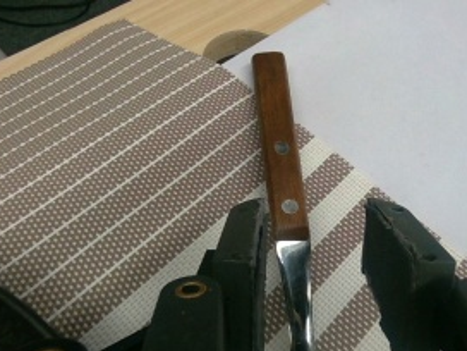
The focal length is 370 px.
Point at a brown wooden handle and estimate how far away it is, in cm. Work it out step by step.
Location: (284, 181)
Edge pixels: (264, 148), (296, 144)
Apparent size = √((296 - 264)² + (148 - 144)²) = 32 px
True size ≈ 1.3 cm
Depth = focal length · true size / apparent size = 370 · 1.3 / 32 = 15.0 cm
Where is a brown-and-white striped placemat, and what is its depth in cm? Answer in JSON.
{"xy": [90, 164], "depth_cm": 15.1}
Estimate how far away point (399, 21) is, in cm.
21.4
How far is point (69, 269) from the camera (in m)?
0.13
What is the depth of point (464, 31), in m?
0.21
